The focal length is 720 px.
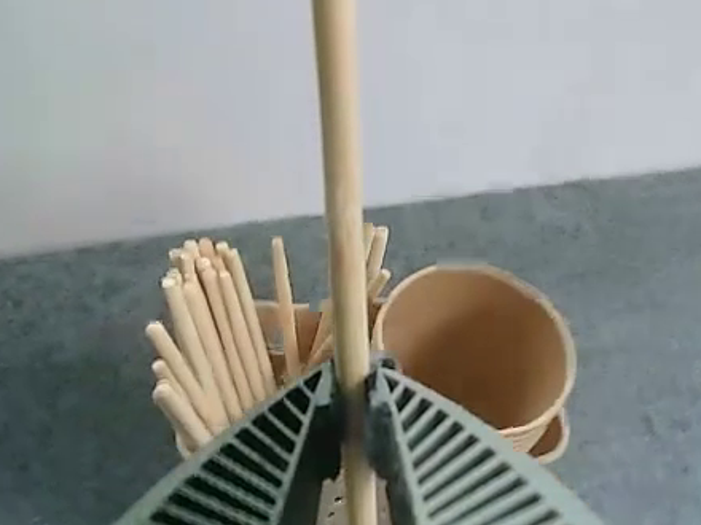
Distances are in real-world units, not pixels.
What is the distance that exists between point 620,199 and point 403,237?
230mm

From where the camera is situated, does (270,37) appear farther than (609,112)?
No

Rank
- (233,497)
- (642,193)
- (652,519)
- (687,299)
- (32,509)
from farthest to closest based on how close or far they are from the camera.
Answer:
(642,193) → (687,299) → (652,519) → (32,509) → (233,497)

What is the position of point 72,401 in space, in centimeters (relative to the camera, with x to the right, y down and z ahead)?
(-16.4, 8.3, 43.4)

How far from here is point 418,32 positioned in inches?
17.80

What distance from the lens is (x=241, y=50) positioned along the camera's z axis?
1.396 feet

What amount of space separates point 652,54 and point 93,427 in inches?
18.12

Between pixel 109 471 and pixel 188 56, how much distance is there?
9.42 inches

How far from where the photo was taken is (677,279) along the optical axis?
605 mm

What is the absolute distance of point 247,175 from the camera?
494 millimetres

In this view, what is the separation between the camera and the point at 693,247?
638mm

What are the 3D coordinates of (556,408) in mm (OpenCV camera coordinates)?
(79, 56, 270)

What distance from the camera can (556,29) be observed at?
48.2 cm

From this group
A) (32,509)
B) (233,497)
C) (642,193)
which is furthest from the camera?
(642,193)

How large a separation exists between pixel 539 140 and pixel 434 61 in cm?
13.2

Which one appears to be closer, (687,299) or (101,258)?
(101,258)

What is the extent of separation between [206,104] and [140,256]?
0.13m

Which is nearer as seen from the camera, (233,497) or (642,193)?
(233,497)

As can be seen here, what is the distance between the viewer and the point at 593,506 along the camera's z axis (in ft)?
1.46

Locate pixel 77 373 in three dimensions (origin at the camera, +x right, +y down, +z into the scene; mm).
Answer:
(-167, 68, 448)

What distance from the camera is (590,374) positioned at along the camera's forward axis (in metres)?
0.52

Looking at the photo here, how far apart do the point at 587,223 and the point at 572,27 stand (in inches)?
8.00

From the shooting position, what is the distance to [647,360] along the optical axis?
0.54 metres
